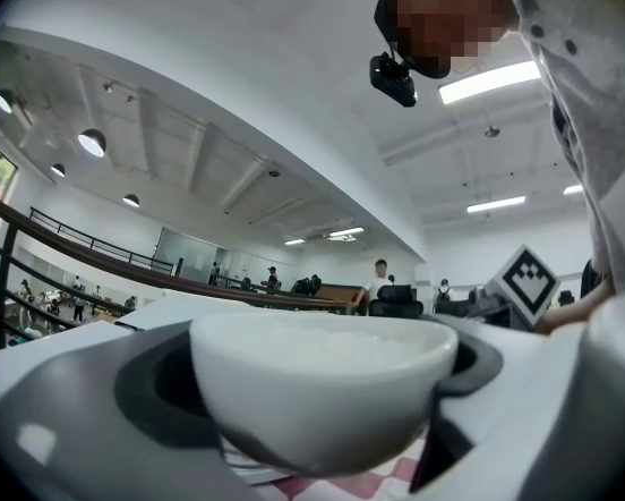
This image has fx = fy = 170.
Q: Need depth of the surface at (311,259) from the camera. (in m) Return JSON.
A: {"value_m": 6.67}
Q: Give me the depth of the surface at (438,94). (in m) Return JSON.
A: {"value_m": 1.48}
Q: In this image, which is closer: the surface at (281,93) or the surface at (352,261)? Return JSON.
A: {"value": "surface at (281,93)"}
